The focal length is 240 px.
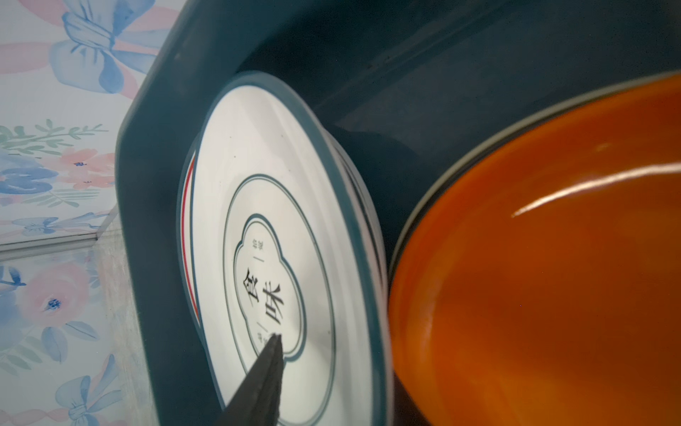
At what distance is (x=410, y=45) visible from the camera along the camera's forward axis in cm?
10.7

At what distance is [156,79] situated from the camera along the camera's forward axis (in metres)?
0.132

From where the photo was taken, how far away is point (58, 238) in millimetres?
611

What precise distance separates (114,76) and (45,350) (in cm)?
73.1

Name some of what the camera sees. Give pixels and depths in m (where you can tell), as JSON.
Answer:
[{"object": "lined emblem", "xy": [270, 288], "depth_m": 0.133}, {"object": "orange plate", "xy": [534, 276]}]

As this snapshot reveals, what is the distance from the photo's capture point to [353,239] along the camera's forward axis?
7.4 centimetres

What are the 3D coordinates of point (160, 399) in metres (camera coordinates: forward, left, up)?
(0.186, 0.128, -0.135)

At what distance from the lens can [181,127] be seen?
6.75 inches

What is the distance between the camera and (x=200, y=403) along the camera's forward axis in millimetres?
199

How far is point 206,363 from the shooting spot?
211 millimetres

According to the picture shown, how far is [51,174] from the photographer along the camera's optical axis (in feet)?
1.150

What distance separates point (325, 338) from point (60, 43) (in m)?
0.295

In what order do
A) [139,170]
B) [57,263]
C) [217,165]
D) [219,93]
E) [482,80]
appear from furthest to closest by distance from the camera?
[57,263], [139,170], [217,165], [219,93], [482,80]

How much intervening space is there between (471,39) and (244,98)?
100mm

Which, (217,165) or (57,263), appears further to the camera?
(57,263)

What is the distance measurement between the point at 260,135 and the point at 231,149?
3.4 centimetres

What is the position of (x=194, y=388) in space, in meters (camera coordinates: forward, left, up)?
(0.201, 0.110, -0.138)
